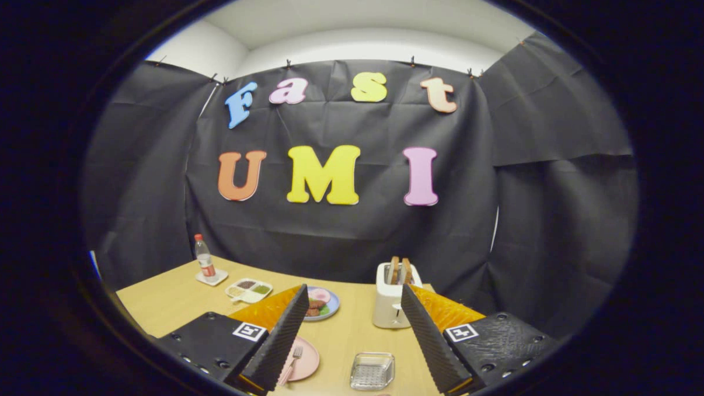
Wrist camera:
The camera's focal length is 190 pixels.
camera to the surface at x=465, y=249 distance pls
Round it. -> About 0.78 m.
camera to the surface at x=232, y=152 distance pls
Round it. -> About 0.90 m.
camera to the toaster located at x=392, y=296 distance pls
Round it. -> About 0.38 m.
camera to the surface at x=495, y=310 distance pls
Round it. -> About 0.53 m.
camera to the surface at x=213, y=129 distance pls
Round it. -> About 0.92 m.
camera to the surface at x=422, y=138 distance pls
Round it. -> About 0.84 m.
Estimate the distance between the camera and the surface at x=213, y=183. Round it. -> About 0.90 m.
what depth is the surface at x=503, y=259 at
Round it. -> About 0.62 m.
